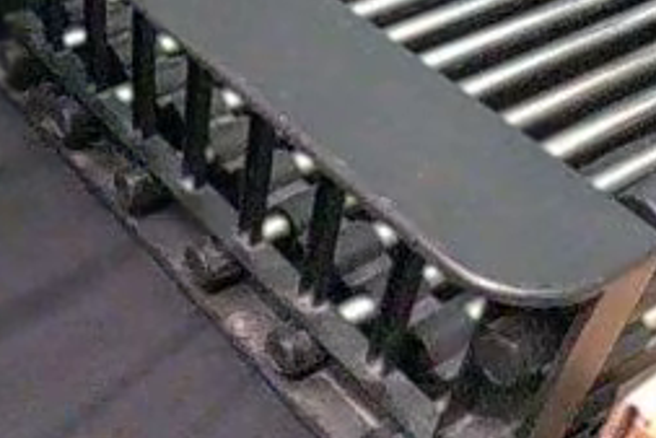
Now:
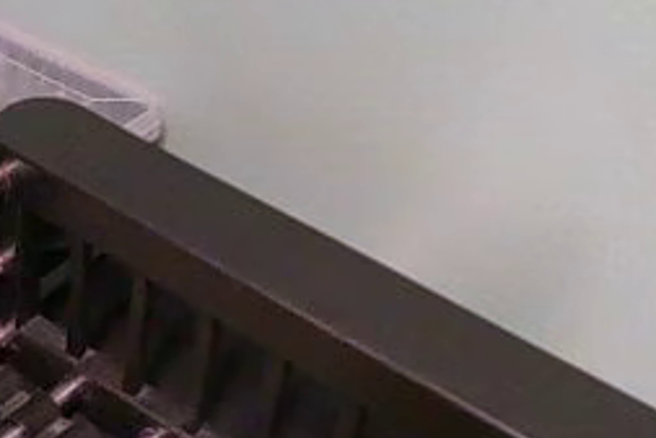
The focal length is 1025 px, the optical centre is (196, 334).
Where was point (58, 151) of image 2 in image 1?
out of view
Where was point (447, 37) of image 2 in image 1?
out of view
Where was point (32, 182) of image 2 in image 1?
out of view
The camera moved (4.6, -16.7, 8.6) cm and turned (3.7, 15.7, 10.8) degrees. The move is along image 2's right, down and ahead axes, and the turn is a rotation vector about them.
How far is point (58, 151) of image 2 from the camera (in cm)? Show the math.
In image 1: out of view, so can't triangulate
Estimated depth ≈ 28.6 cm
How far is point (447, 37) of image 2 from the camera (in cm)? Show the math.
In image 1: out of view, so can't triangulate
Estimated depth ≈ 30.4 cm
